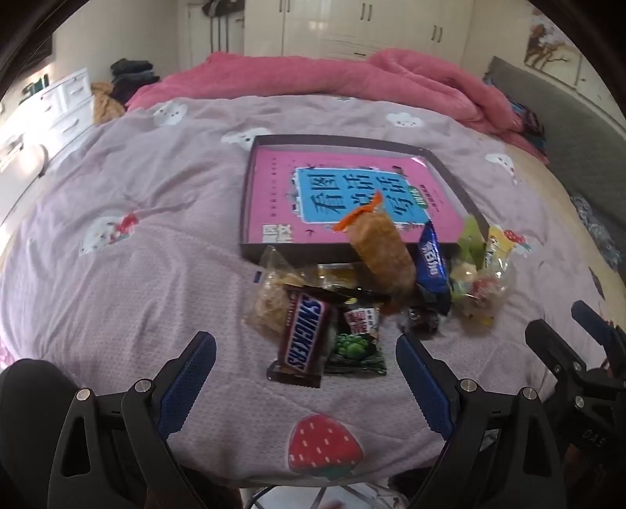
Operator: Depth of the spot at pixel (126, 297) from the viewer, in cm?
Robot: 19.7 cm
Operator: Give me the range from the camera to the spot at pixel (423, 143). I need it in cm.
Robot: 38.2 cm
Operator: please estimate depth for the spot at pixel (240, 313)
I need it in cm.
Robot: 19.5 cm
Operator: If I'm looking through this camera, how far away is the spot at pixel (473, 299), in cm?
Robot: 18.0 cm
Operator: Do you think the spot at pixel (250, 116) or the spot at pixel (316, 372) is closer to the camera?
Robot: The spot at pixel (316, 372)
